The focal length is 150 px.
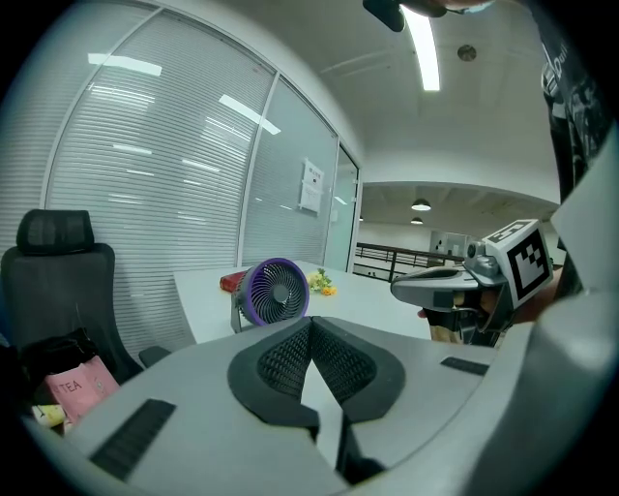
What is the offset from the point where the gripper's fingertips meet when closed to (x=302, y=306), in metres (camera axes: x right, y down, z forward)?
(-0.024, 0.080, 0.213)

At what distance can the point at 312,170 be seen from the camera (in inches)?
53.97

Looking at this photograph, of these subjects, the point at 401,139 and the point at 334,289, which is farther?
the point at 401,139

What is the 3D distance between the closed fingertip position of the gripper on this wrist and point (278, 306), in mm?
208

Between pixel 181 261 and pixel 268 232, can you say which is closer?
pixel 181 261

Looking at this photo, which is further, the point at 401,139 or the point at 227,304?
the point at 401,139

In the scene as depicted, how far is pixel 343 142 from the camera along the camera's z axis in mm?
1827

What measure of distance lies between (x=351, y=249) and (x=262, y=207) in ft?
6.511

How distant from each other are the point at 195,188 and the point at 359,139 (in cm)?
282.8

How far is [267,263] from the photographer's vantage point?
28.9cm

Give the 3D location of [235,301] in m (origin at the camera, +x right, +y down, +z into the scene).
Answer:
(-0.144, 0.104, 0.260)

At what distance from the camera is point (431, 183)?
6.267 feet

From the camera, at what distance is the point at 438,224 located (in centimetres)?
291.1

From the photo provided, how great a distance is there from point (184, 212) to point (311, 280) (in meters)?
0.734

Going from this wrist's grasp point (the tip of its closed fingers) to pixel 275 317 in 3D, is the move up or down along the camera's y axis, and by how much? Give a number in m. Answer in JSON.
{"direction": "down", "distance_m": 0.088}

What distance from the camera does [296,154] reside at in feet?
3.852

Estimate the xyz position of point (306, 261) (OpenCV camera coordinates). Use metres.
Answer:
(-0.031, 0.129, 1.522)

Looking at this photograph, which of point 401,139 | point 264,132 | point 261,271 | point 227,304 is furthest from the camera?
point 401,139

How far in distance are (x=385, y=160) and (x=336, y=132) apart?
1.322m

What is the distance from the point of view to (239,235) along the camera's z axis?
87.8 centimetres

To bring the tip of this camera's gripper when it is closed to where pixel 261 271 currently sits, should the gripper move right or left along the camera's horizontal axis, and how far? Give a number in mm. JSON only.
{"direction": "left", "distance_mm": 103}

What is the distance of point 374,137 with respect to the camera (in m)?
2.412

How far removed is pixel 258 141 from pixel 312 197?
2.416ft

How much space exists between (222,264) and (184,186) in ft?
1.629

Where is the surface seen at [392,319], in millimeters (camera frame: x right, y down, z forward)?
(291, 247, 443)

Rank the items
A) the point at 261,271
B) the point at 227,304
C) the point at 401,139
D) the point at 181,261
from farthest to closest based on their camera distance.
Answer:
1. the point at 401,139
2. the point at 181,261
3. the point at 227,304
4. the point at 261,271

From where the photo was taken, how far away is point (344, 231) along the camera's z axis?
2.352 m
